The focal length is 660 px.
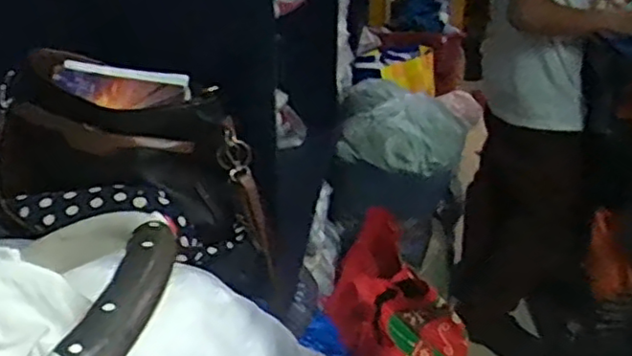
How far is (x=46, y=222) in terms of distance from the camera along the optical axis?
67.9cm

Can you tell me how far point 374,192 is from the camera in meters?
1.798

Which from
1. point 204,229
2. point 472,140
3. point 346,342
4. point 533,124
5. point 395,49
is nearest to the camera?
point 204,229

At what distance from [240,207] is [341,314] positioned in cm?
78.3

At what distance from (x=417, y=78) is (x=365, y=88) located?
29.39 inches

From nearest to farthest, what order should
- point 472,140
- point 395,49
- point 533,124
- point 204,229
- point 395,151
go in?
point 204,229 < point 395,151 < point 533,124 < point 472,140 < point 395,49

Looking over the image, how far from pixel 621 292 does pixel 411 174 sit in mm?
707

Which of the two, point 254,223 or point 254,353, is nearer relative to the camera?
point 254,353

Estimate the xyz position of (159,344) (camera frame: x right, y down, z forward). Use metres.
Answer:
(-0.132, 0.141, 0.559)

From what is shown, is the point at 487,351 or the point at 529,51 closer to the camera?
the point at 529,51

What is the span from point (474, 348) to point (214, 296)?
161.5 centimetres

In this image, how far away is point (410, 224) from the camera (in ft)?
5.331

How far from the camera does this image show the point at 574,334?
2.028m

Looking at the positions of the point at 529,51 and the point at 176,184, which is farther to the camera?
the point at 529,51

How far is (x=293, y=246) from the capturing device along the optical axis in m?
1.373

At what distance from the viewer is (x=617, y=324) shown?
74.49 inches

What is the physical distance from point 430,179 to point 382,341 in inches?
22.03

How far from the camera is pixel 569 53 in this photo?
1563 mm

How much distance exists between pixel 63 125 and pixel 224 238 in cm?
21.9

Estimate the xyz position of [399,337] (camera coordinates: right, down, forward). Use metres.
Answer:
(0.186, 0.354, 1.474)

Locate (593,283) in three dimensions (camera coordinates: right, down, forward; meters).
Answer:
(0.792, 0.302, 1.894)

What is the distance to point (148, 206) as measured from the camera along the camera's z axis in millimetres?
698

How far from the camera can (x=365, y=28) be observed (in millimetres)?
2737
